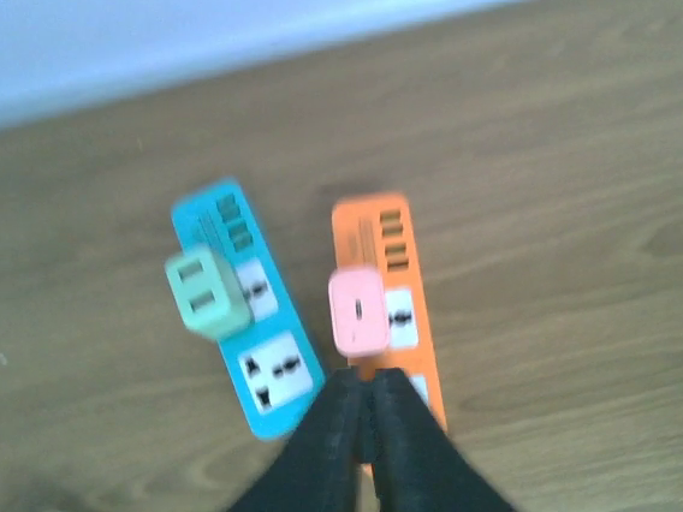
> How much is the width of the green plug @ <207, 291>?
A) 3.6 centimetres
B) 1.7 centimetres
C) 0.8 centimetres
A)
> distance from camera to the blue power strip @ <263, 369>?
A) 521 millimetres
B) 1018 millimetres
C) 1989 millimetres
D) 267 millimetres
D)
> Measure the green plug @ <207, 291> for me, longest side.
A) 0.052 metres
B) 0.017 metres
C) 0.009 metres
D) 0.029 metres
A)
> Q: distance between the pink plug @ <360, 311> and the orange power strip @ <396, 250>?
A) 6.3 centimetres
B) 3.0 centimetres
A)
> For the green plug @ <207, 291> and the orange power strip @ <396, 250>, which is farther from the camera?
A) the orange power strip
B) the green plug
A)
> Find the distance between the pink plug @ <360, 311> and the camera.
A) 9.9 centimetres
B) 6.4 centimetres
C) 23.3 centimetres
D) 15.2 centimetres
C)
